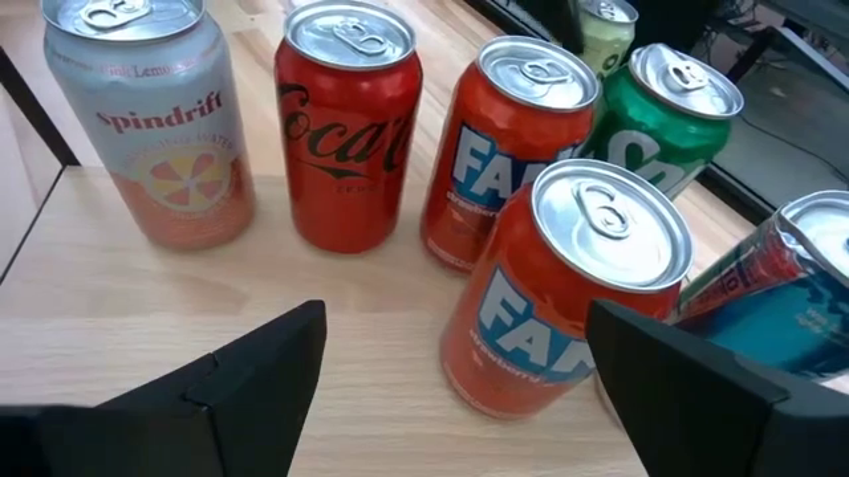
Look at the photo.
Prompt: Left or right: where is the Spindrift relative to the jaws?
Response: left

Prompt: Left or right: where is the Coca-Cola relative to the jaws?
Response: left

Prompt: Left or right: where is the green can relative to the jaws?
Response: right

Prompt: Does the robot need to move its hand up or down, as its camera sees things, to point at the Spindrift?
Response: up

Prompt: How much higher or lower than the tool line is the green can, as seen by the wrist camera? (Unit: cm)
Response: up 4.3 centimetres

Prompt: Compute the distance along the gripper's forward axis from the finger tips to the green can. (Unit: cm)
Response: 10.4 centimetres

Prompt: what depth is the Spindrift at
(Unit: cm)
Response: 16.9 centimetres

